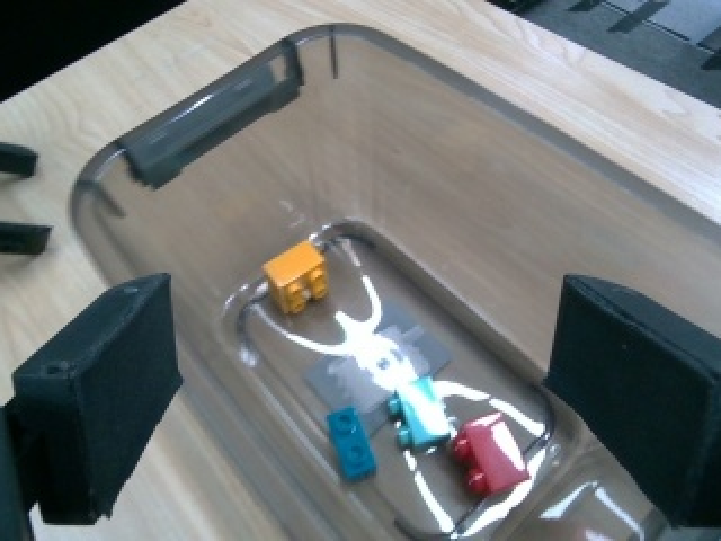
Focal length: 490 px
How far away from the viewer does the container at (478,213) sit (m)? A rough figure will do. 0.24 metres
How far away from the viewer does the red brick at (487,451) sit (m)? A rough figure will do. 0.22 metres
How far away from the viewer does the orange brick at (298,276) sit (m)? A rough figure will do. 0.27 metres
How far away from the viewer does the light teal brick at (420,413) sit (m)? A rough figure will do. 0.24 metres
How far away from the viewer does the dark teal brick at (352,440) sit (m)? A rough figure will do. 0.24 metres
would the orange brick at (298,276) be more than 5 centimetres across nope
